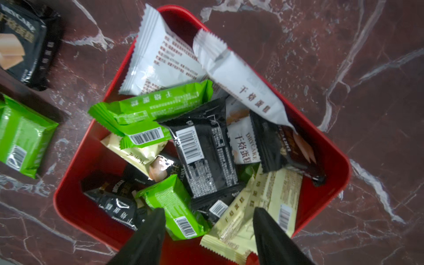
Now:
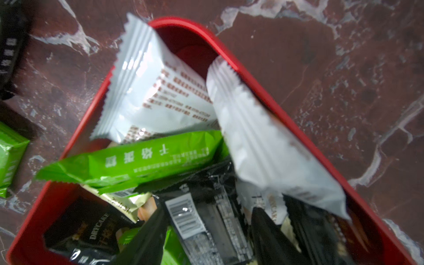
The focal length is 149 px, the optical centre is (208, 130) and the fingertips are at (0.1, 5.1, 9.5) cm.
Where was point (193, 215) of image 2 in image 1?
[196, 143]
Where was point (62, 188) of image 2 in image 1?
[91, 149]
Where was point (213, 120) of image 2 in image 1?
[200, 77]
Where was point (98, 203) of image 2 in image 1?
[115, 174]
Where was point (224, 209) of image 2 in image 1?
[218, 140]
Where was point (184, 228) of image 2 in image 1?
[188, 154]
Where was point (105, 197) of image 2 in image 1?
[124, 152]
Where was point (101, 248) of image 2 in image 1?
[122, 198]
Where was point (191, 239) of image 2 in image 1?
[192, 164]
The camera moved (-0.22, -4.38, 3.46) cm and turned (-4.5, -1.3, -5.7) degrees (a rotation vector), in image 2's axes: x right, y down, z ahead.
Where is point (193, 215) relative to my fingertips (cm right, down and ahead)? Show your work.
Same point in image 1: (196, 143)
Lens distortion: small
With the camera's turn undone = (196, 143) rotated by (4.5, 1.3, 5.7) degrees = (199, 130)
Disparity in y = 130 - 215 = -85 px
Pixels from centre = 130 - 130 = 0 px
Depth = (focal length · move down - pixels from centre · move ahead) / disparity = (149 · (-4.38) - 0 · 3.46) / (-85) = (-652.62 - 0) / (-85) = -652.62 / (-85) = 7.7 cm
Right of the camera ≈ -0.7 cm
Down from the camera ≈ 4.1 cm
From the fingertips = (right, down, depth) - fingertips = (-0.7, 4.1, 7.7) - (0.1, 5.1, 9.5) = (-0.8, -1.0, -1.8) cm
Is that point where the fingertips would close? maybe
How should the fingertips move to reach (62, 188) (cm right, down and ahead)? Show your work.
Same point in image 1: (91, 149)
Lens distortion: small
With the camera's turn undone = (91, 149) rotated by (4.5, 1.3, 5.7) degrees = (96, 126)
Disparity in y = 126 - 188 = -62 px
Pixels from centre = 126 - 130 = -4 px
Depth = (focal length · move down - pixels from centre · move ahead) / disparity = (149 · (-4.38) - (-4) · 3.46) / (-62) = (-652.62 - (-13.84)) / (-62) = -638.78 / (-62) = 10.3 cm
Right of the camera ≈ -10.1 cm
Down from the camera ≈ 3.7 cm
From the fingertips = (right, down, depth) - fingertips = (-10.1, 3.7, 10.3) - (0.1, 5.1, 9.5) = (-10.2, -1.4, 0.8) cm
Is that point where the fingertips would close? no
